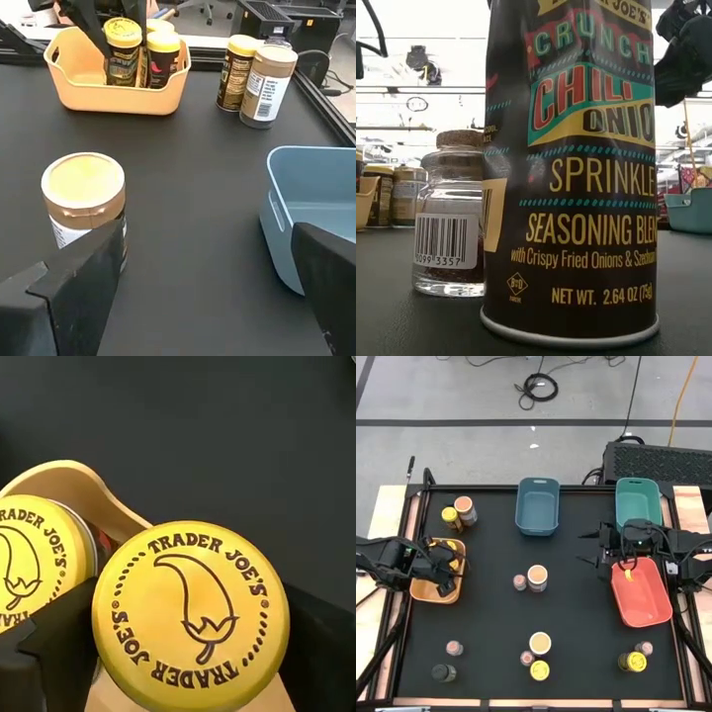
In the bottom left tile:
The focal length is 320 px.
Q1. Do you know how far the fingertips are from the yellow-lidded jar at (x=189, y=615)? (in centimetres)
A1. 3.5 centimetres

